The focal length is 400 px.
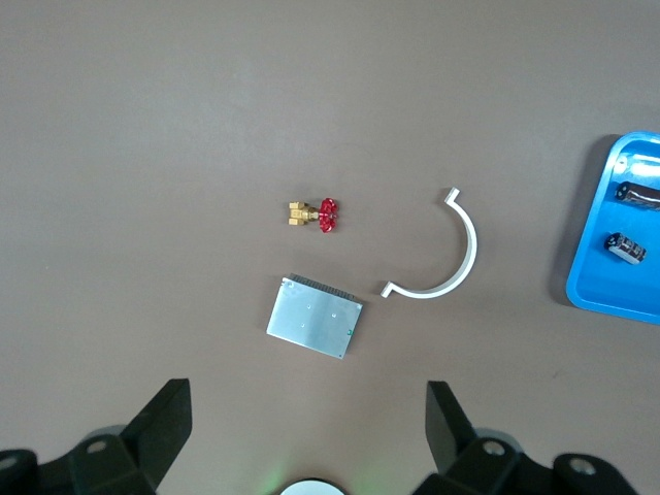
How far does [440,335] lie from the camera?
2.159 feet

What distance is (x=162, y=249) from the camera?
0.667 m

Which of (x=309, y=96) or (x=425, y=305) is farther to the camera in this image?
(x=425, y=305)

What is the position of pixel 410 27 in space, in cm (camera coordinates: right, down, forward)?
(11.2, -32.4, 57.3)

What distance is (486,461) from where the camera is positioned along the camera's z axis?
0.099 meters

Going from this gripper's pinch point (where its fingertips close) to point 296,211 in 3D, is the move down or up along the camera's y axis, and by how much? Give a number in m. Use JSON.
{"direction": "up", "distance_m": 0.124}

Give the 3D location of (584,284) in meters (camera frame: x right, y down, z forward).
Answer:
(0.393, 0.050, 0.621)

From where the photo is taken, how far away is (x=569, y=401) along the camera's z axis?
66.3cm

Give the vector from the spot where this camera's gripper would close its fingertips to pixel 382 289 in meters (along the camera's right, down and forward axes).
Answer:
(0.090, -0.002, 0.487)

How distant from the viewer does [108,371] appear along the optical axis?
0.719 meters

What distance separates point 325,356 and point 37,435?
0.582 meters

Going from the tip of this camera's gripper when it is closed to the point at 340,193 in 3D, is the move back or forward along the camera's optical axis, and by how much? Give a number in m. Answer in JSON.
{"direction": "forward", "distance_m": 0.463}

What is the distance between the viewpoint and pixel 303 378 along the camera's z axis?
692 mm

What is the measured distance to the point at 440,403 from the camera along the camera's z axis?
5.13 inches

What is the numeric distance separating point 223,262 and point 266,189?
14.3 cm

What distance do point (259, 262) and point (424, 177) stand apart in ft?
0.970

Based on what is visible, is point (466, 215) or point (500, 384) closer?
point (466, 215)

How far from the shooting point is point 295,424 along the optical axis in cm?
71.0

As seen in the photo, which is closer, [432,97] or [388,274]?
[432,97]

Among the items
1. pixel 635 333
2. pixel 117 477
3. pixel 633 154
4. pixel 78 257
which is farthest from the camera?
pixel 78 257

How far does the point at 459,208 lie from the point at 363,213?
14.5 centimetres

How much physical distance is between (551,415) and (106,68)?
0.916 meters

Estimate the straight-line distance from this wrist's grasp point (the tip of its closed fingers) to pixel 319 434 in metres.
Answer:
0.607

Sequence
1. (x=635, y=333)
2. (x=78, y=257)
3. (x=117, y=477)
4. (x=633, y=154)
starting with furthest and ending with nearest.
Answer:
(x=78, y=257) > (x=635, y=333) > (x=633, y=154) > (x=117, y=477)

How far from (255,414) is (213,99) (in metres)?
0.536

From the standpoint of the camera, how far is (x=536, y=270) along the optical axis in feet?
2.050

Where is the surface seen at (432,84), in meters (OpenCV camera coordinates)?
(0.146, -0.247, 0.585)
